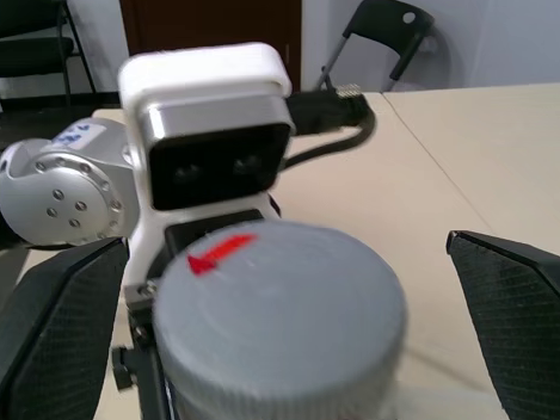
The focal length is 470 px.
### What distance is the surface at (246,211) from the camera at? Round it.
~16cm

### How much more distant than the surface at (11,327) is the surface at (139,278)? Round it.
~10cm

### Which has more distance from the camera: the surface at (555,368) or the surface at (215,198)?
the surface at (215,198)

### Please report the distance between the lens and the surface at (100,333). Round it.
~8cm

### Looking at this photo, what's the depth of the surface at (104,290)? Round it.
~8cm

